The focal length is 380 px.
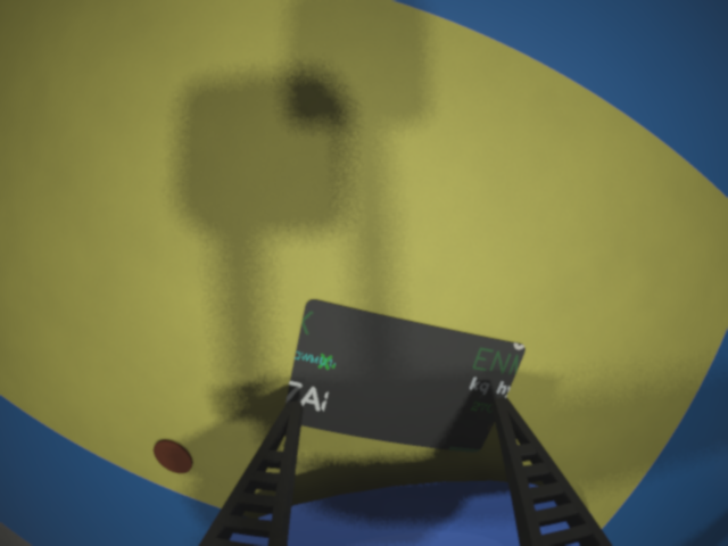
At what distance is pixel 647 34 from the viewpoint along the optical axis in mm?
107

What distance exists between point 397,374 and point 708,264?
0.535 feet

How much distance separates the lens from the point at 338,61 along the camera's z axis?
0.110 metres

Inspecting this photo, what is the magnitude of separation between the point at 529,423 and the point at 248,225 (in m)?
0.141

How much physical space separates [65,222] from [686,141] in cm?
27.2

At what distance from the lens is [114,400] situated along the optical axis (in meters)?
0.139

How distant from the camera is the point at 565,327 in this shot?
5.29 inches

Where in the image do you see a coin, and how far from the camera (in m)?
(173, 456), 0.144 m

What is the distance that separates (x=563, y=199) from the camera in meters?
0.122

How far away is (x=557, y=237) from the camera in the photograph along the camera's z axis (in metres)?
0.126

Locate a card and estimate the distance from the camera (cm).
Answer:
(398, 378), 13.6 cm

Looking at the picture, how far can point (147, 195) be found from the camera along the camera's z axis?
118 millimetres

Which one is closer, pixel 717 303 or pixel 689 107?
pixel 689 107

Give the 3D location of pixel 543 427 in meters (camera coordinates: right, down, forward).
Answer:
(0.081, 0.069, 0.146)

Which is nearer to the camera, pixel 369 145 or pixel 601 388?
pixel 369 145

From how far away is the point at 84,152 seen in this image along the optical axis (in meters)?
0.113

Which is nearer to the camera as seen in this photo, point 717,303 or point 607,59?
point 607,59

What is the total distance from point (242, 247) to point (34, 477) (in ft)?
0.783

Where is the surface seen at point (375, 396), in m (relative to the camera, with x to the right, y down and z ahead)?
(0.005, 0.047, 0.138)
